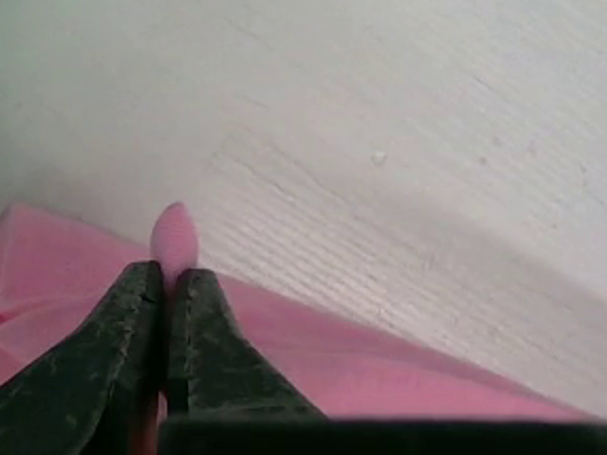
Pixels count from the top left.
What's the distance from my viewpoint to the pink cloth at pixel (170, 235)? 0.234 metres
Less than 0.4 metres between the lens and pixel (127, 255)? yes
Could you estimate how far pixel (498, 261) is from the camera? 0.259 metres
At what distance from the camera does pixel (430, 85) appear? 0.257 metres
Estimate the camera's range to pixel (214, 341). 0.106 metres
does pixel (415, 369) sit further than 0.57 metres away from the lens no
